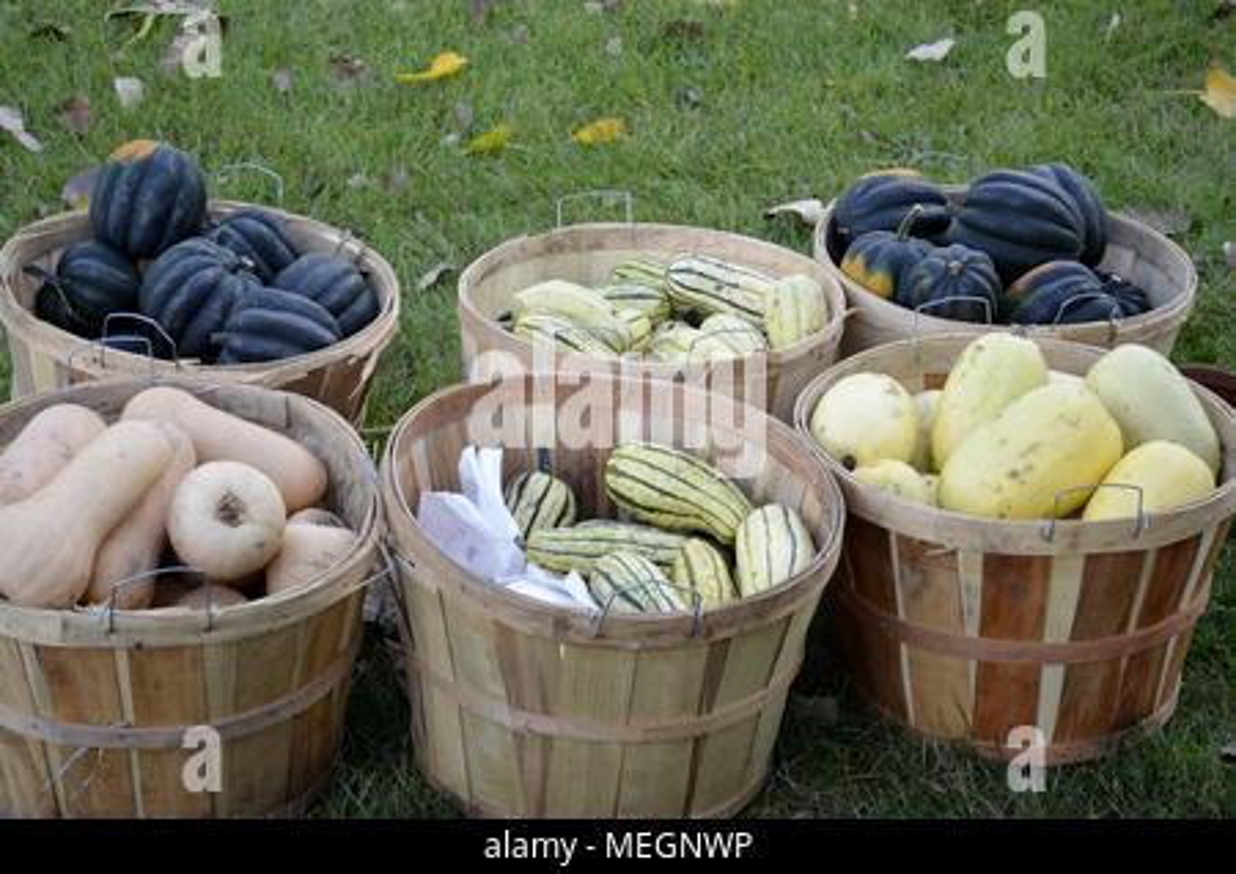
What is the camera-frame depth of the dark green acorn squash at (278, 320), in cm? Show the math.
Edge pixels: (213, 341), (333, 316)
Actual size across the line of sight ~ 25.5 cm
Size in the image = sqrt((333 - 213)**2 + (341 - 316)**2) = 123 px
Focal length ~ 1740 px
Depth = focal length * actual size / size in the image = 1740 * 25.5 / 123 = 360.7 cm
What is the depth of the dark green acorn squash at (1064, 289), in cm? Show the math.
Edge pixels: (1006, 319), (1123, 310)
Actual size across the line of sight ~ 26.1 cm
Size in the image = sqrt((1123 - 1006)**2 + (319 - 310)**2) = 117 px
Depth = focal length * actual size / size in the image = 1740 * 26.1 / 117 = 388.2 cm
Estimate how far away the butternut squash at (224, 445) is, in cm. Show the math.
Edge pixels: (138, 392), (325, 493)
Actual size across the line of sight ~ 39.4 cm
Size in the image = sqrt((325 - 138)**2 + (493 - 392)**2) = 213 px
Depth = focal length * actual size / size in the image = 1740 * 39.4 / 213 = 321.9 cm
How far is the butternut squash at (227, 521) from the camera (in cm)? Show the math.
Edge pixels: (227, 460), (227, 582)
Actual size across the line of sight ~ 20.9 cm
Size in the image = 582 - 460 = 122 px
Depth = focal length * actual size / size in the image = 1740 * 20.9 / 122 = 298.1 cm
